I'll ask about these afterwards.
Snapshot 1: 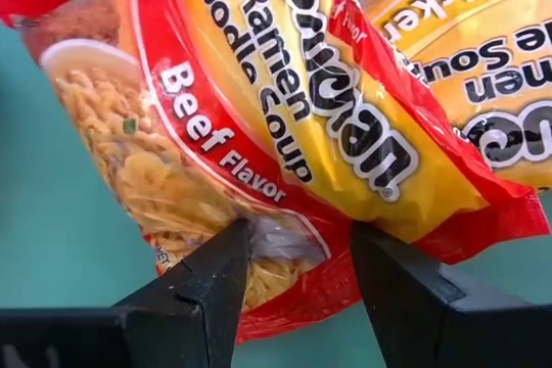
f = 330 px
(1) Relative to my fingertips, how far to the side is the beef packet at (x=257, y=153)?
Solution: 1.7 cm left
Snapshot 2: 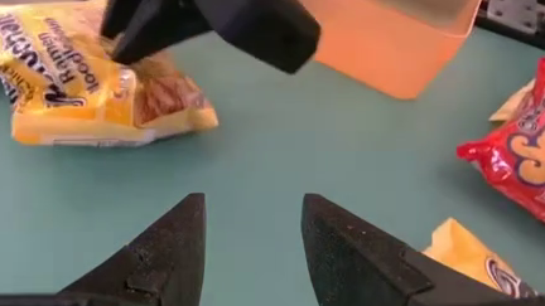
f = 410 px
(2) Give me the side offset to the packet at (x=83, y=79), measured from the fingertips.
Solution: 8.8 cm left
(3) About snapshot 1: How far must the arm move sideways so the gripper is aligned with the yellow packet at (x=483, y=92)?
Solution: 4.8 cm right
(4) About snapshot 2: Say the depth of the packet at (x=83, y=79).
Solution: ~23.5 cm
